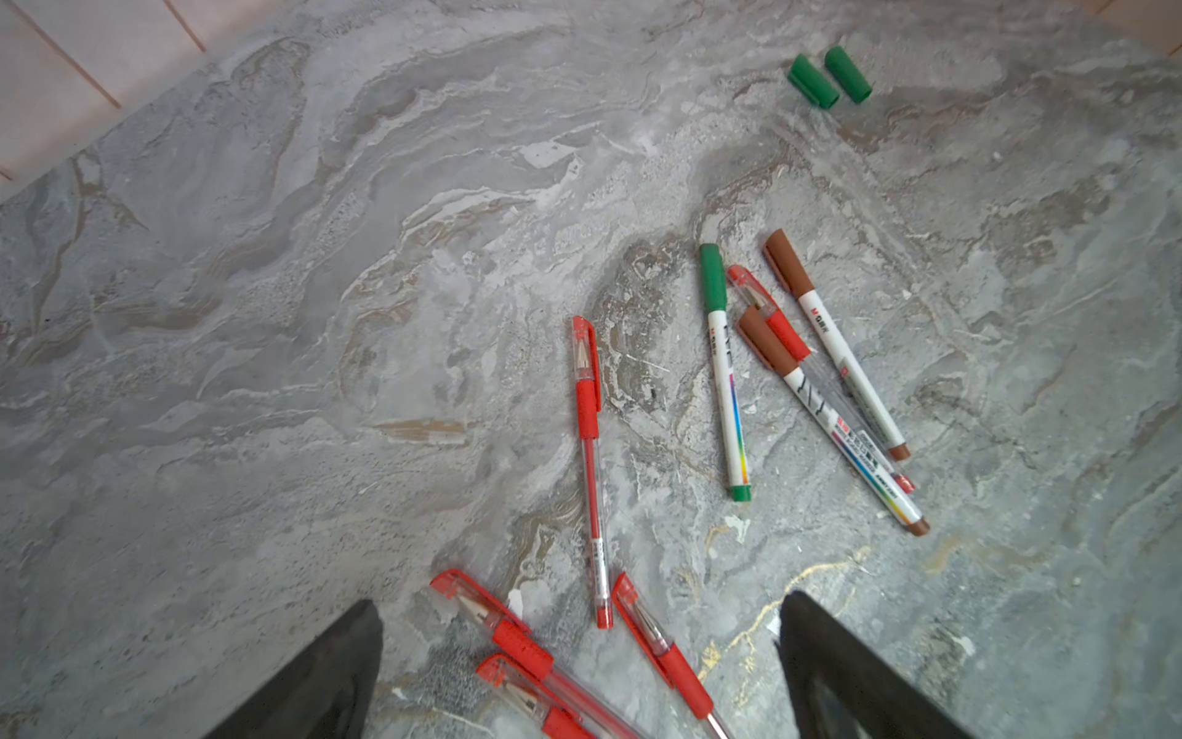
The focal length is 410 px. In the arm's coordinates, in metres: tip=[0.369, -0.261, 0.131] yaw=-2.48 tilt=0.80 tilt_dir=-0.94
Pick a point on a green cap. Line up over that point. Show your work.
Green cap: pixel (839, 65)
Spot straight below the gripper: (572, 568)
Offset right in the image ~ 0.190 m
Offset up in the image ~ 0.312 m
Image right, in the arm's axes = (cos(yaw), sin(yaw)) = (cos(-2.48), sin(-2.48)) = (-0.789, -0.614)
Image up, in the arm's axes = (-sin(yaw), cos(yaw)) = (0.614, -0.789)
Move = offset right * image right + offset up * image up = 0.190 * (-0.789, -0.614) + 0.312 * (0.614, -0.789) = (0.042, -0.363) m
New position = tip + move = (0.369, -0.261) + (0.042, -0.363) = (0.411, -0.624) m
Distance to move = sqrt(0.042**2 + (-0.363)**2) = 0.365 m
Lined up before the move (within 0.02 m)? 0.365 >= 0.02, so no
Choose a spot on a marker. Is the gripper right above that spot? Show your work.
Marker: pixel (711, 257)
Spot straight below the gripper: (572, 568)
Offset right in the image ~ 0.081 m
Offset up in the image ~ 0.160 m
Image right, in the arm's axes = (cos(yaw), sin(yaw)) = (cos(-2.48), sin(-2.48)) = (-0.789, -0.614)
Image up, in the arm's axes = (-sin(yaw), cos(yaw)) = (0.614, -0.789)
Move = offset right * image right + offset up * image up = 0.081 * (-0.789, -0.614) + 0.160 * (0.614, -0.789) = (0.034, -0.176) m
New position = tip + move = (0.369, -0.261) + (0.034, -0.176) = (0.403, -0.437) m
Distance to move = sqrt(0.034**2 + (-0.176)**2) = 0.179 m
Lined up (within 0.02 m)? 0.179 >= 0.02, so no
